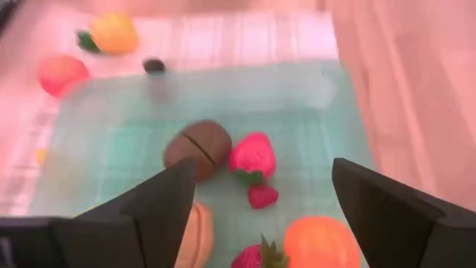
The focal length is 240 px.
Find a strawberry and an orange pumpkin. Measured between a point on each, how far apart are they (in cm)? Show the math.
Strawberry: at (251, 156), depth ~ 20.4 cm
Orange pumpkin: at (321, 246), depth ~ 16.8 cm
Difference in the image plane ~ 7.6 cm
Depth difference = 20.4 - 16.8 = 3.6 cm
Total distance = sqrt(difference in the image plane**2 + depth difference**2) = sqrt(7.6**2 + 3.6**2) = 8.4 cm
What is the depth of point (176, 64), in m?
0.31
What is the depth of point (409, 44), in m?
0.30
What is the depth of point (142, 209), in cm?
6.4
